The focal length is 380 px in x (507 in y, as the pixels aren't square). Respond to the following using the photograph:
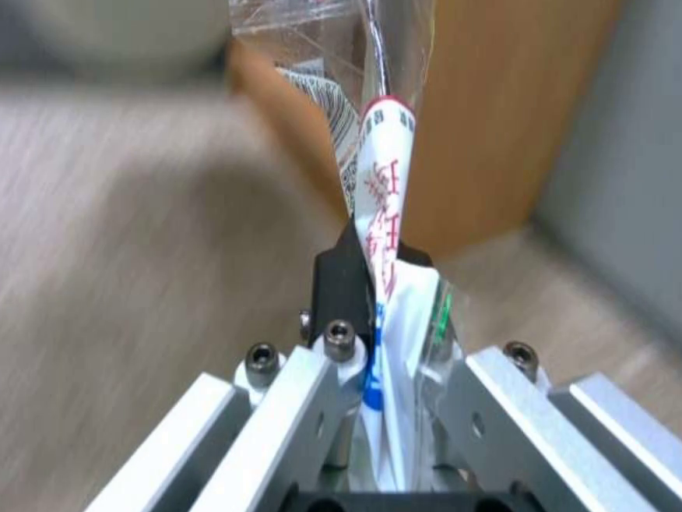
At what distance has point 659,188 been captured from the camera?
0.42 m

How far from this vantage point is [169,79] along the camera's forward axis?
2.044 feet

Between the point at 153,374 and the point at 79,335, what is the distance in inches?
2.77

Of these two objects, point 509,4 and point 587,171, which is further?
point 587,171

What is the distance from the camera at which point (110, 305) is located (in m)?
0.34

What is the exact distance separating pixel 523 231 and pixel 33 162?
2.091 feet

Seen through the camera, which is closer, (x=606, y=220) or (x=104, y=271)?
(x=104, y=271)

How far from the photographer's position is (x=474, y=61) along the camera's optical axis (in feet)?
1.13

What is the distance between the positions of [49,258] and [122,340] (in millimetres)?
113

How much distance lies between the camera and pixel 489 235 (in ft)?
1.66

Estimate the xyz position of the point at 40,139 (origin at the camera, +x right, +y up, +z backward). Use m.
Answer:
(-0.385, 0.112, -0.474)

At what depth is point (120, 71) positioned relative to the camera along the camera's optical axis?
1.902ft

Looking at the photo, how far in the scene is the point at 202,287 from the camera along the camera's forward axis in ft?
1.23

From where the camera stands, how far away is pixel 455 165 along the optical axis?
1.303 feet

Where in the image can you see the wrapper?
[387,180]

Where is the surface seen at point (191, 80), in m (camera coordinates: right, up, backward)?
(-0.256, 0.226, -0.643)

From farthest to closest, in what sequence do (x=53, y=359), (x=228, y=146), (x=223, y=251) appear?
1. (x=228, y=146)
2. (x=223, y=251)
3. (x=53, y=359)

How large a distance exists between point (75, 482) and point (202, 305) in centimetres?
14.5
